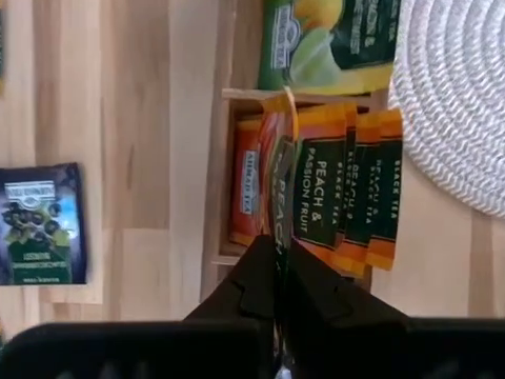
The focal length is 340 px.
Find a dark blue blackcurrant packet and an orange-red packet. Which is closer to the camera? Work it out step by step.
Dark blue blackcurrant packet: pixel (35, 194), depth ≈ 21.0 cm
Orange-red packet: pixel (245, 231), depth ≈ 16.6 cm
Comparison: 16.6 < 21.0
Answer: orange-red packet
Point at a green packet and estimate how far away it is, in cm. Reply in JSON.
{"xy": [329, 37], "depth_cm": 16.1}
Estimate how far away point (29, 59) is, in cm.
21.2
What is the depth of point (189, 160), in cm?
20.7
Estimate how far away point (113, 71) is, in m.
0.21
